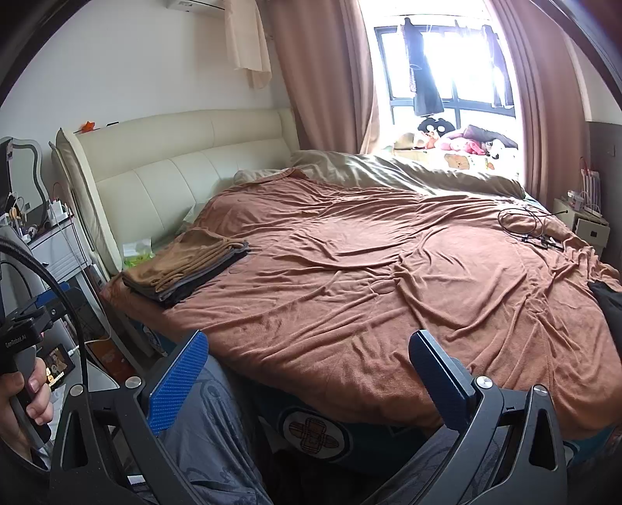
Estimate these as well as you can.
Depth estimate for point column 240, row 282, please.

Roughly 59.8 centimeters

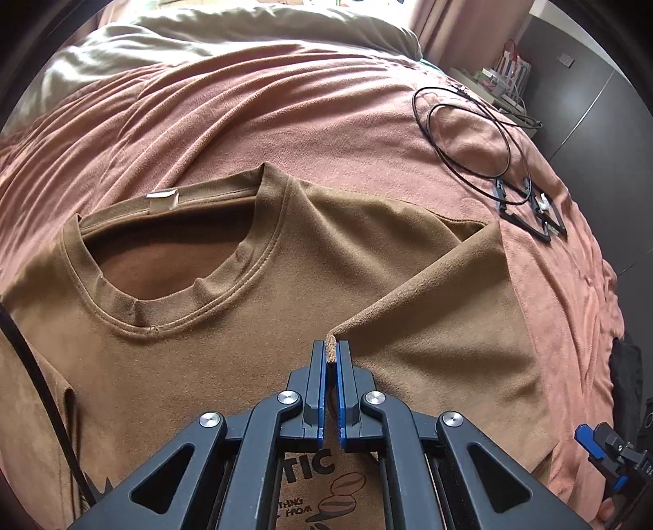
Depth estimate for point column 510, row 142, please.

Roughly 28.1 centimeters

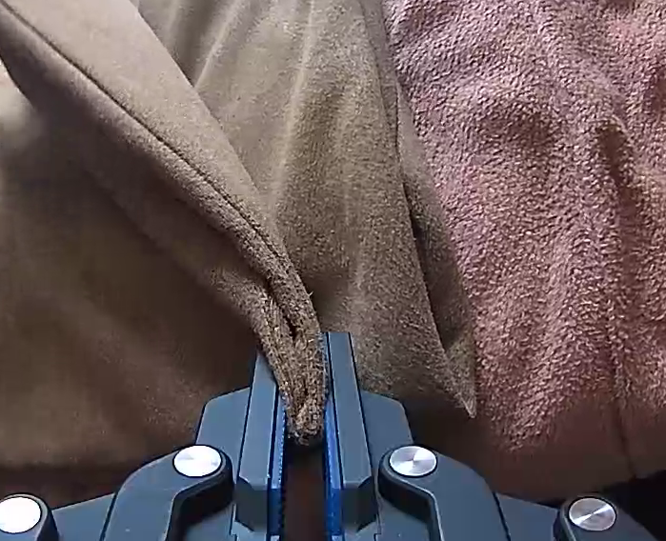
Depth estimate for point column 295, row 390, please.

Roughly 11.0 centimeters

